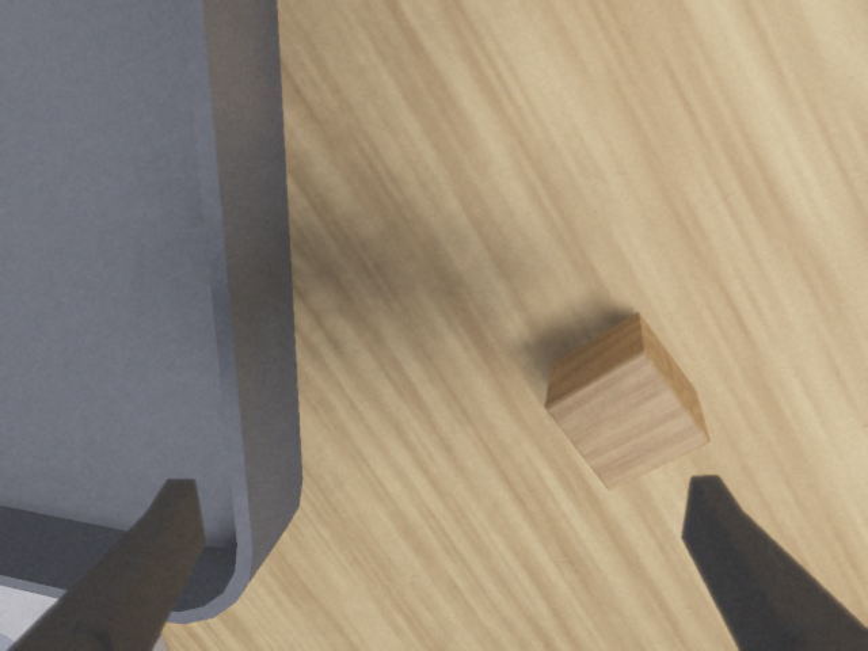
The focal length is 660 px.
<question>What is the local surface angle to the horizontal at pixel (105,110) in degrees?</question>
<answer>0 deg</answer>
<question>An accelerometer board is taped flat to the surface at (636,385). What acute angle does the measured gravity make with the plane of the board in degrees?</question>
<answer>90 deg</answer>
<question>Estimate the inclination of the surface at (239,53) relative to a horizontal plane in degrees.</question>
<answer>90 deg</answer>
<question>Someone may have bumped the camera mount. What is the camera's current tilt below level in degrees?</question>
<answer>65 deg</answer>
